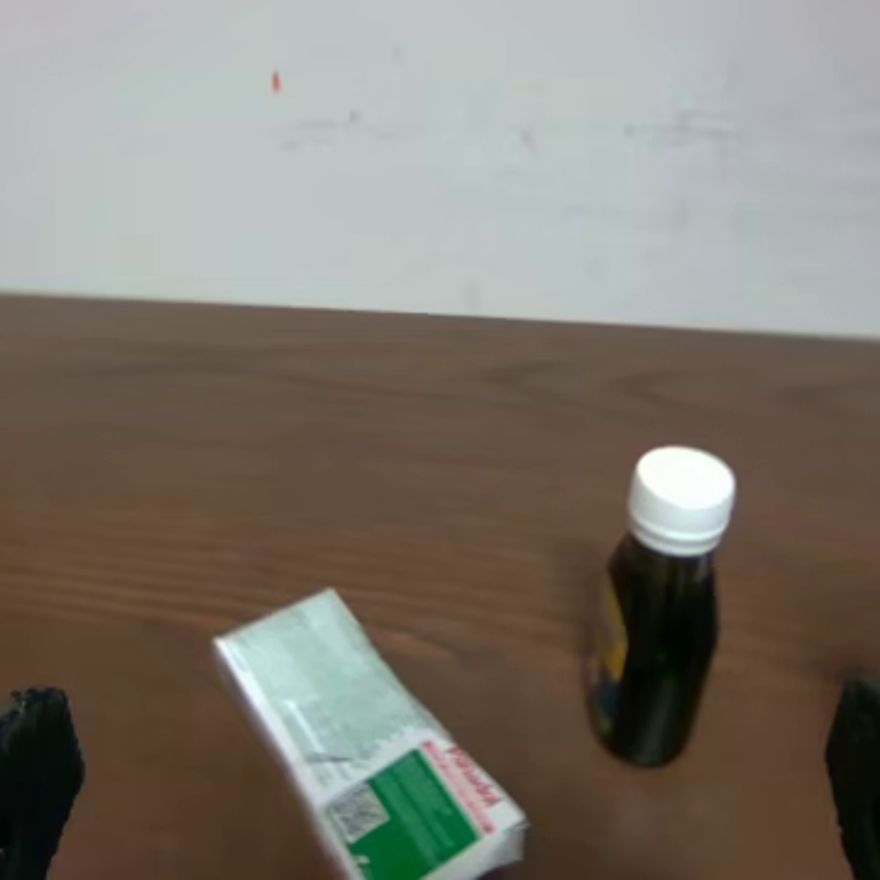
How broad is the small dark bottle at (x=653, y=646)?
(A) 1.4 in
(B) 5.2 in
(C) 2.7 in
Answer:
(A) 1.4 in
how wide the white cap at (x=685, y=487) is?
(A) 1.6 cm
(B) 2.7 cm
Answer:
(B) 2.7 cm
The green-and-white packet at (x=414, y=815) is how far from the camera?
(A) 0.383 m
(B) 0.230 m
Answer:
(B) 0.230 m
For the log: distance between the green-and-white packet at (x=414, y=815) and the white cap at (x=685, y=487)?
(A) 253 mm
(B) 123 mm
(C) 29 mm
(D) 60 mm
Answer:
(B) 123 mm
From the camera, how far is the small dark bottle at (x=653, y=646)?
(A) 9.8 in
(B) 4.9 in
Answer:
(A) 9.8 in
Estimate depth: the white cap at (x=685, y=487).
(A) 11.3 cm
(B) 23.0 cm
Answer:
(B) 23.0 cm
